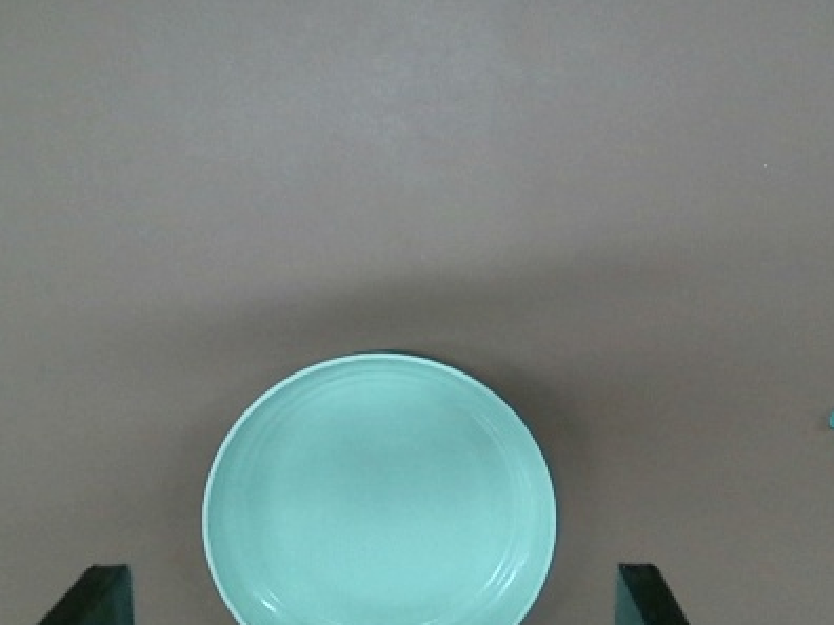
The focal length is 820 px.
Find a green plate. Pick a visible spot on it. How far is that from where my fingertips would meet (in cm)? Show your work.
Where the fingertips would meet: at (376, 582), depth ≈ 16.4 cm
Green plate: at (382, 516), depth ≈ 47.6 cm
Forward = object depth - fingertip depth = 47.6 - 16.4 = 31.2 cm
Right of the fingertips ≈ -1.6 cm
Down from the fingertips ≈ 7.9 cm
Total distance = √(forward² + right² + down²) = √(31.2² + (-1.6)² + 7.9²) = 32.2 cm
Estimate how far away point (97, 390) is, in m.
0.470
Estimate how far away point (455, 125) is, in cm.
45.5
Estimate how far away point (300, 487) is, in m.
0.474
